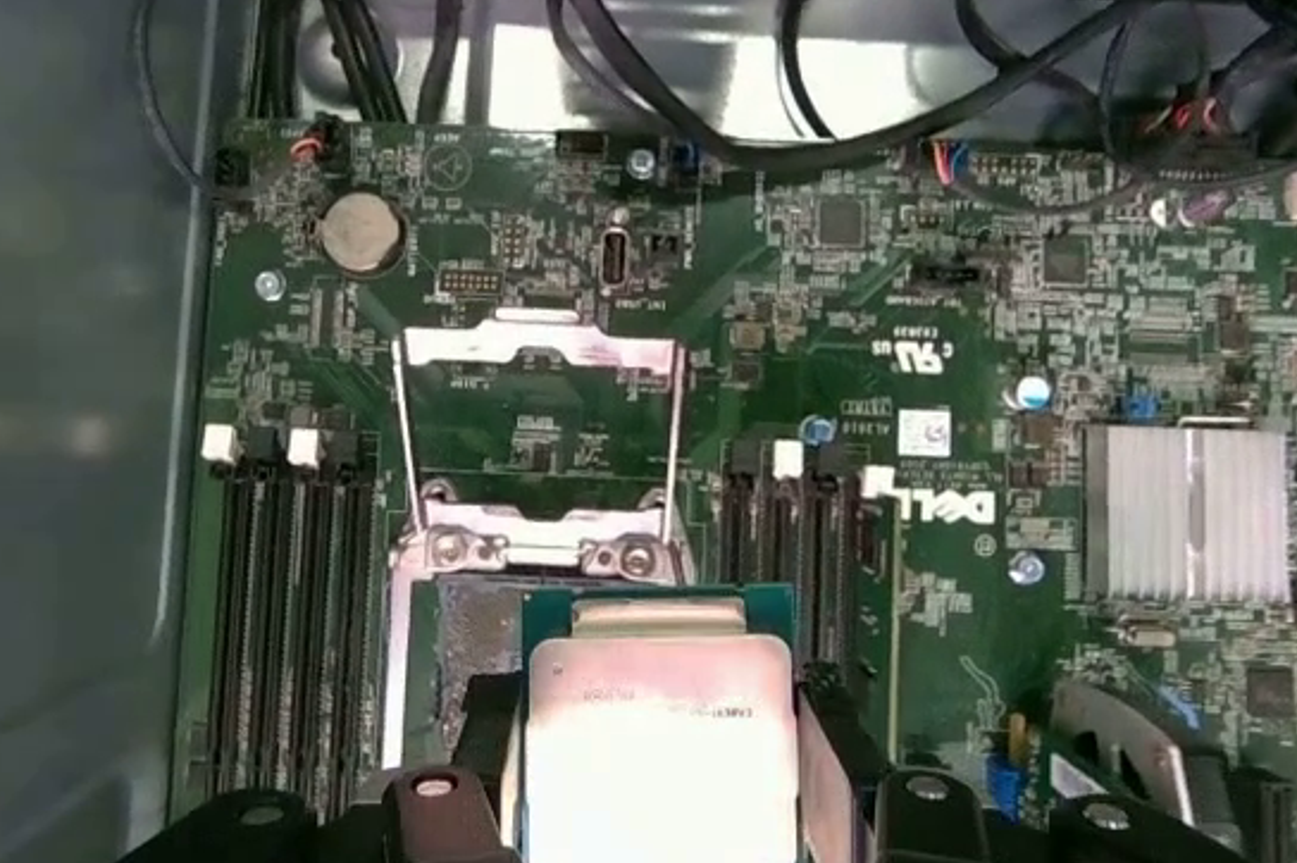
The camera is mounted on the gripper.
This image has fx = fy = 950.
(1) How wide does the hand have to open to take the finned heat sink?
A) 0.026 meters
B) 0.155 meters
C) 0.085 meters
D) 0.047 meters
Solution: D) 0.047 meters
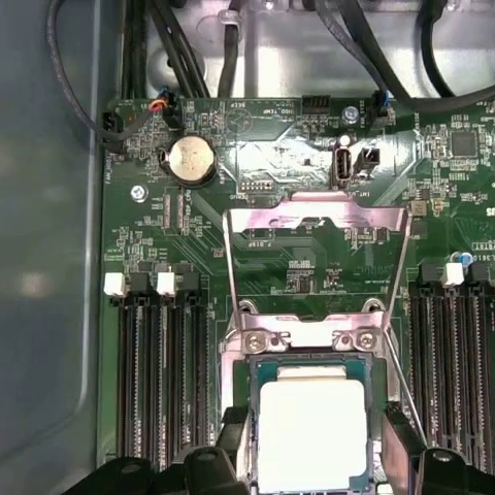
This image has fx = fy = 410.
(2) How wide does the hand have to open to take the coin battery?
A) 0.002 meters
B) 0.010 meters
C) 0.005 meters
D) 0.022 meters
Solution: D) 0.022 meters
